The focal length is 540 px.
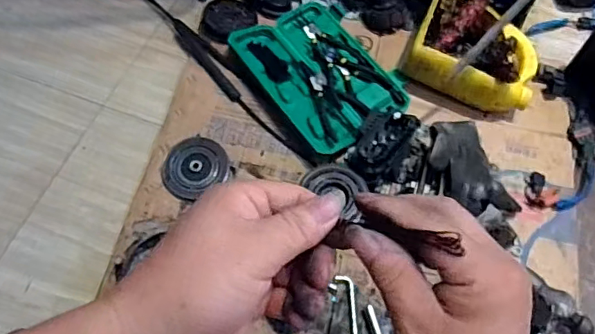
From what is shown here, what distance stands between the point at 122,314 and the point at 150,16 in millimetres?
890

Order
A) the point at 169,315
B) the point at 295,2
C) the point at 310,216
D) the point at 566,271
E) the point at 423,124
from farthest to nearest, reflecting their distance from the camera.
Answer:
1. the point at 295,2
2. the point at 423,124
3. the point at 566,271
4. the point at 310,216
5. the point at 169,315

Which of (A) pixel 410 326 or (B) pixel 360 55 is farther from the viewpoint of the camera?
(B) pixel 360 55

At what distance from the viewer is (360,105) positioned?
2.956ft

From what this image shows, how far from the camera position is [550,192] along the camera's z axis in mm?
871

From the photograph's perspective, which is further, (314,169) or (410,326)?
(314,169)

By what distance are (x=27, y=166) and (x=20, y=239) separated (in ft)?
0.383

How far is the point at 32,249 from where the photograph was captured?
2.762 feet

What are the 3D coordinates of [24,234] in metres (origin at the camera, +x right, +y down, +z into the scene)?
(-0.411, 0.098, 0.847)

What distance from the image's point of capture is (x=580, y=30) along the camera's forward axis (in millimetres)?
1046

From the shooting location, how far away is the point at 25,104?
93.1cm

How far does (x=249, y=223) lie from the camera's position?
0.273m

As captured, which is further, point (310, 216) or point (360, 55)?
point (360, 55)

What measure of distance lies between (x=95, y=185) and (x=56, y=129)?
0.119 m

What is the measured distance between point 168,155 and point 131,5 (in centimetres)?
36.2

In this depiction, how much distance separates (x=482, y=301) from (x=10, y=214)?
793 mm

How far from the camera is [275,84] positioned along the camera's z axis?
3.029 feet

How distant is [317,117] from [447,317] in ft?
2.162

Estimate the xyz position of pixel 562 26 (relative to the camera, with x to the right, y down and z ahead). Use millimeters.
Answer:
(545, -288, 1052)

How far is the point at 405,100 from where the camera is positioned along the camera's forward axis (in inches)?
35.98

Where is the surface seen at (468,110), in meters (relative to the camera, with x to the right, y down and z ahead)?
(0.313, -0.103, 0.959)

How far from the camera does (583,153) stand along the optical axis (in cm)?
91.2

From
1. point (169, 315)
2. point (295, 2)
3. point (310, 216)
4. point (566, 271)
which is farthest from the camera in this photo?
point (295, 2)
